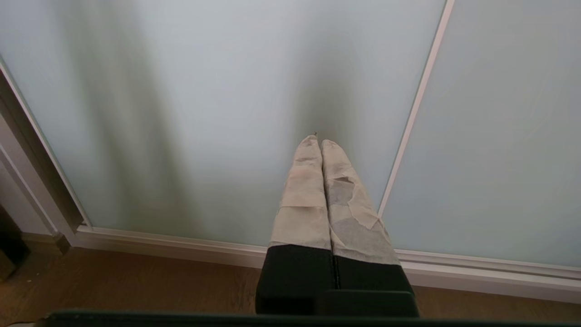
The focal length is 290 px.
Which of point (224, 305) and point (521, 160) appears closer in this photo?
point (521, 160)

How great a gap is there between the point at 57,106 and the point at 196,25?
0.39 meters

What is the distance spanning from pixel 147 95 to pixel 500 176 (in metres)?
0.78

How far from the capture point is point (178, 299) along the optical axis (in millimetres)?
804

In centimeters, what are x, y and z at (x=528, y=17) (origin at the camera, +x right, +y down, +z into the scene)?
(36.8, -22.8, 44.5)

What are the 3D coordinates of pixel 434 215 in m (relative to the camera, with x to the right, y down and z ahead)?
(0.357, 0.127, 0.724)

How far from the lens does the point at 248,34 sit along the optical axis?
0.50 metres

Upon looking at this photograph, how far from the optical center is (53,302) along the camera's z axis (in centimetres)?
78.1

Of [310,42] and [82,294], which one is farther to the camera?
[82,294]

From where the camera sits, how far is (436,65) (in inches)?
19.66

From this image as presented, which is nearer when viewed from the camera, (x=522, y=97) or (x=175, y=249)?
(x=522, y=97)

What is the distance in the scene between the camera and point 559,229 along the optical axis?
2.390ft

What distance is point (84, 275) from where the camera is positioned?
84.8 cm

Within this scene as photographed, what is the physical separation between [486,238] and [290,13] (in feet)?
2.44

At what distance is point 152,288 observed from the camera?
2.715 ft

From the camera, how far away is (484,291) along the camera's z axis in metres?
0.90

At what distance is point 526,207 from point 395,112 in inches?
17.21

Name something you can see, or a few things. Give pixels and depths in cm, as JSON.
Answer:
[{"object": "thin vertical frame strip", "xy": [415, 108], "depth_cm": 55.1}, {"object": "door", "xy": [218, 104], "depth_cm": 58.9}, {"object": "bottom rail", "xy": [173, 243], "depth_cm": 87.9}]
